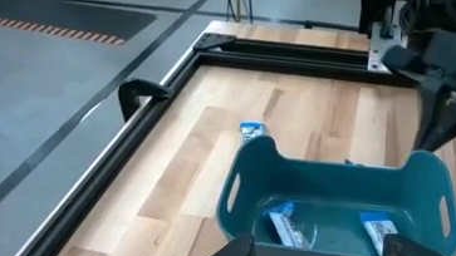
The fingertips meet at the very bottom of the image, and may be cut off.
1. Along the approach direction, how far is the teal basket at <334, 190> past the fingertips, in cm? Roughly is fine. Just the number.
32
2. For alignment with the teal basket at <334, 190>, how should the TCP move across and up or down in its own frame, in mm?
44 right, then 108 down
